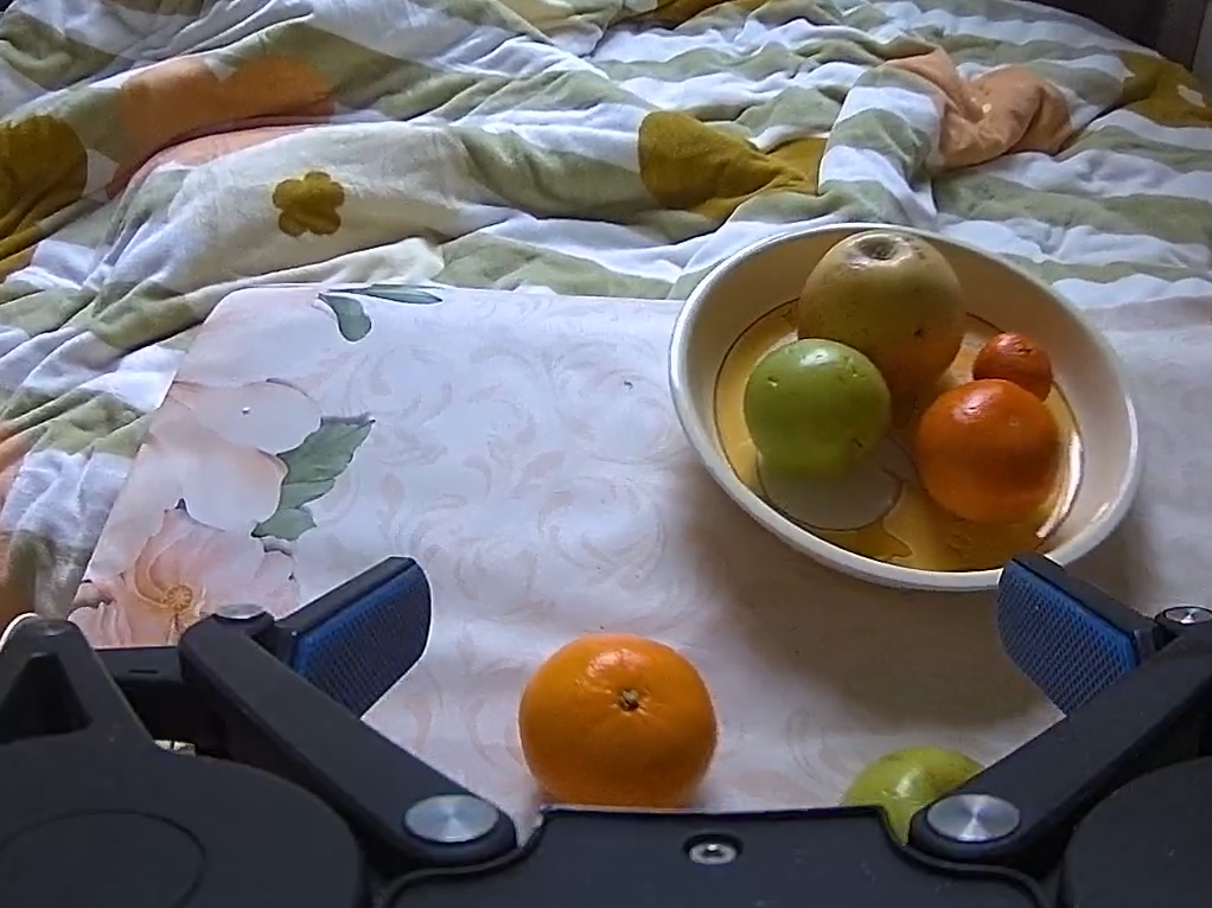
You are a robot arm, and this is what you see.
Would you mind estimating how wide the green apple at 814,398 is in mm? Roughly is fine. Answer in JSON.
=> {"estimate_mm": 51}
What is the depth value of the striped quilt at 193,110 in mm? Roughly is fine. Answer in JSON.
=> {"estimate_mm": 728}
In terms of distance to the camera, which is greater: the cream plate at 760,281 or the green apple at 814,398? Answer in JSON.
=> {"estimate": "cream plate"}
